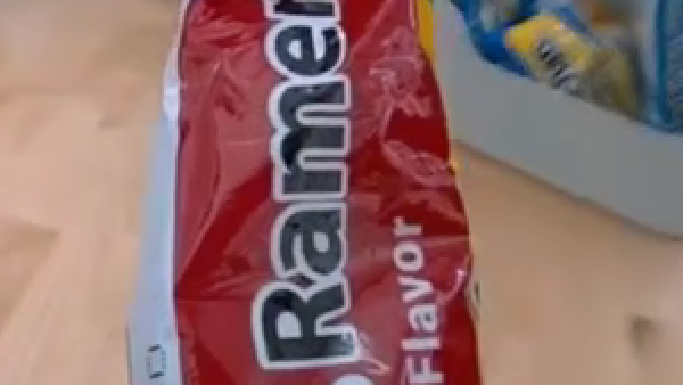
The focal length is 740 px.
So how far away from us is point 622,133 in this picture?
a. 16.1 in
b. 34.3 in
a
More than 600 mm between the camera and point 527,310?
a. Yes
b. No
b
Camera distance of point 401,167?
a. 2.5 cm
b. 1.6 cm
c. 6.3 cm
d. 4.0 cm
c
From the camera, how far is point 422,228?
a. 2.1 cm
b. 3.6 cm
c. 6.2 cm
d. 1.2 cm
c
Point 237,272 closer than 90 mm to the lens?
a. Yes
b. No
a
